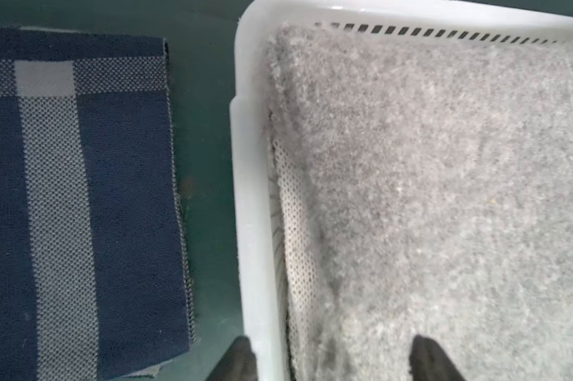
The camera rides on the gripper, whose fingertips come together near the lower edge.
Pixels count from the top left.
Q1. side-to-side offset of the white basket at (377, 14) from fingertips
(1) 2.5 cm left
(2) 2.5 cm right
A1. 2

Q2. In the camera on the hand, the white basket is how much up or down from the gripper center line?
(1) 7.0 cm down
(2) 7.0 cm up
A2. 2

Q3. Along the approach axis only, how far from the fingertips to the white basket?
(1) 28.2 cm
(2) 17.4 cm
A3. 2

